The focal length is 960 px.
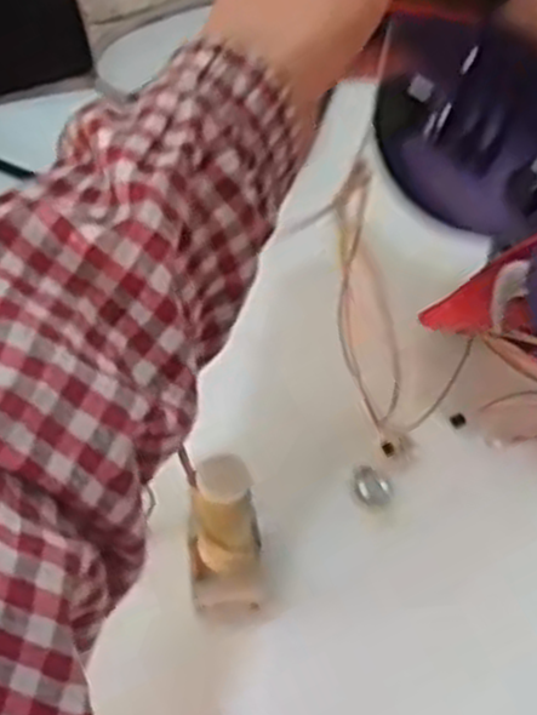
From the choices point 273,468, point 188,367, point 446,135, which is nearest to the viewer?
point 188,367

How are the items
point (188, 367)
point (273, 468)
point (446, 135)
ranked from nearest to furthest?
point (188, 367) → point (446, 135) → point (273, 468)

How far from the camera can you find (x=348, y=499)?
0.461 meters

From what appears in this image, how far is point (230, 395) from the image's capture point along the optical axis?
482 mm

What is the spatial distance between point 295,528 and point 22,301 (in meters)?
0.252

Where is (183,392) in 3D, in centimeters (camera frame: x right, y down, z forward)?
(-2.2, 0.9, 25.5)

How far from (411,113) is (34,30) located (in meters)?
0.287

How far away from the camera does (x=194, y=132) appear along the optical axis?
269 mm

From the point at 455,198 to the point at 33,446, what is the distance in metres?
0.258

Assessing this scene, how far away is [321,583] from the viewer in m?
0.440

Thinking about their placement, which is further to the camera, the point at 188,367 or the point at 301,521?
the point at 301,521

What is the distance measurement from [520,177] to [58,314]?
22.6 cm

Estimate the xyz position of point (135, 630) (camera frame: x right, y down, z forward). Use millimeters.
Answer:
(-59, 121, 421)

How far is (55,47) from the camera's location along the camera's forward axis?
24.03 inches

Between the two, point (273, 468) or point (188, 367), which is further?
point (273, 468)

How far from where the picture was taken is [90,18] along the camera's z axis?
65.9 centimetres

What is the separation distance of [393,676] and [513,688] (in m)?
0.054

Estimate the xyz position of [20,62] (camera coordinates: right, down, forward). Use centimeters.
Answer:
(-15.4, -18.2, 61.0)

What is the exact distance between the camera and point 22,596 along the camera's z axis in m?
0.197

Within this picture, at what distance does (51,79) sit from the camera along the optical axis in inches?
24.38

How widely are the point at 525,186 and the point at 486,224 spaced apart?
0.075 ft

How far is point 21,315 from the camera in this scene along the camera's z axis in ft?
0.743
